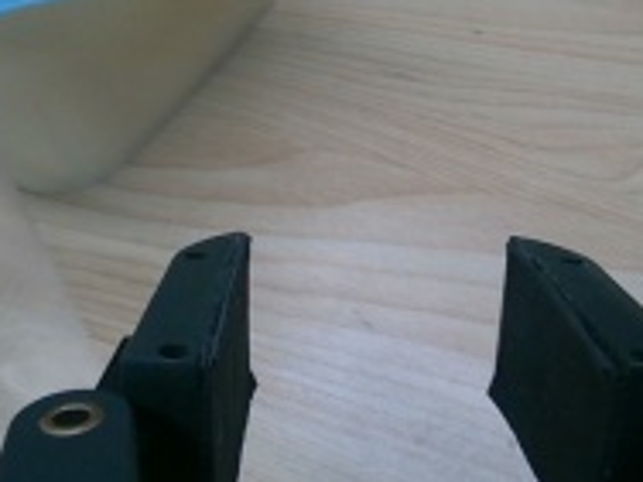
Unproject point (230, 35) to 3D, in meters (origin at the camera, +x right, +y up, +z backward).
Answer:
(-0.033, 0.074, -0.266)

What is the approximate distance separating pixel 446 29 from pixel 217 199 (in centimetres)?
10.8

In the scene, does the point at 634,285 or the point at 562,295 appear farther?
the point at 634,285

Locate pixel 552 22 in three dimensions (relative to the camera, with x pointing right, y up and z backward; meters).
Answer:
(0.081, 0.077, -0.263)

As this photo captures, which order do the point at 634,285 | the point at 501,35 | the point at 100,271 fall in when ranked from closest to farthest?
the point at 634,285
the point at 100,271
the point at 501,35

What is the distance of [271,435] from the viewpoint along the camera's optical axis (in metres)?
0.18

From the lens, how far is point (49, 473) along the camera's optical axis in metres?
0.06

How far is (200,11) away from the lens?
24.2 cm

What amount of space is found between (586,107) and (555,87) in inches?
0.51

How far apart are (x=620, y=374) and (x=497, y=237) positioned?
13.7cm

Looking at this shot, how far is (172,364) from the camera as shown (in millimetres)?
73

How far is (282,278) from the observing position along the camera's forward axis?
8.10 inches

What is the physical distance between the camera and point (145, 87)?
0.23m

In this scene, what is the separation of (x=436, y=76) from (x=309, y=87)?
0.141 feet

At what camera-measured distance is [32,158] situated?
0.733ft

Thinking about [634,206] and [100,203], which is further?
[100,203]

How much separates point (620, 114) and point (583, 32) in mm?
43

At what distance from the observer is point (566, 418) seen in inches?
3.28

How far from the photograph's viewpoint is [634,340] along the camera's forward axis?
76 millimetres

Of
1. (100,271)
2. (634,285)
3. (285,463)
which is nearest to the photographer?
(285,463)

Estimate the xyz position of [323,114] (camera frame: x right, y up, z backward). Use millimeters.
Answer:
(0, 42, -246)

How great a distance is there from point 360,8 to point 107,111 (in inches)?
4.34

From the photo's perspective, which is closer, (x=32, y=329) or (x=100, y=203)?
(x=32, y=329)
